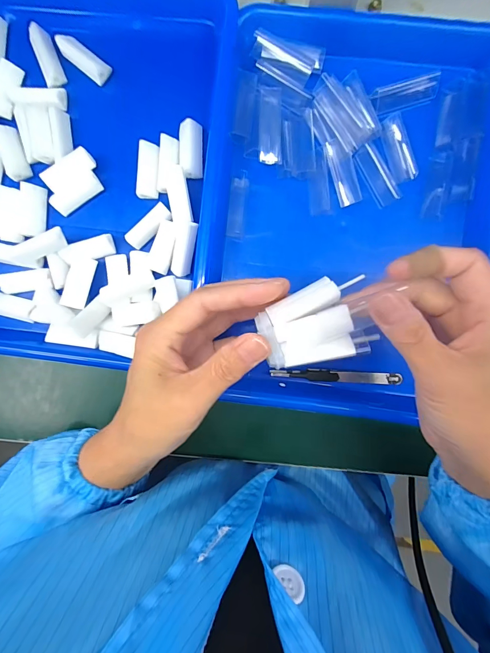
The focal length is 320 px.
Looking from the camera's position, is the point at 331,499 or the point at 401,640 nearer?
the point at 401,640

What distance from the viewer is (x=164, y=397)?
0.629 feet

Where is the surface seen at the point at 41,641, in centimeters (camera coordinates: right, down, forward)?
(-9.0, 14.0, 14.4)

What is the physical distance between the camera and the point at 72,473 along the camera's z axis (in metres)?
0.215

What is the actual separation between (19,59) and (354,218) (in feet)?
1.112

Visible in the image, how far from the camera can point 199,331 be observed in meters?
0.232

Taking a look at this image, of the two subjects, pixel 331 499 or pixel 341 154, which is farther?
pixel 331 499

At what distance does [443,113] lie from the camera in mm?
284

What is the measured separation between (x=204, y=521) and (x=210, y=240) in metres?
0.206

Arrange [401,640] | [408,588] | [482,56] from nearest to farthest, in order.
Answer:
[401,640]
[408,588]
[482,56]

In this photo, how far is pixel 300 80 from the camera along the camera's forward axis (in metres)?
0.280

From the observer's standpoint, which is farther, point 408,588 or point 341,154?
point 341,154

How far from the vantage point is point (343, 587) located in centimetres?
18.3

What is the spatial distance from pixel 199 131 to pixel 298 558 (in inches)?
13.01

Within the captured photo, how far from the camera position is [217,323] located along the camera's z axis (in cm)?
23.7

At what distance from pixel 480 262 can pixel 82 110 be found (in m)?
0.347

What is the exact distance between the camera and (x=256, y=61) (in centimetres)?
27.6

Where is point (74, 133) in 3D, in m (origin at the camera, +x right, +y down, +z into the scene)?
(-0.157, -0.178, 0.299)

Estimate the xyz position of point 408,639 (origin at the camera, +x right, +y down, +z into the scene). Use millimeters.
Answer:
(89, 170, 177)

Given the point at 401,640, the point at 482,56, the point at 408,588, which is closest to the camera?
the point at 401,640

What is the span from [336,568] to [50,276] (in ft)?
1.026

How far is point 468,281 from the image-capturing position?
0.182 metres
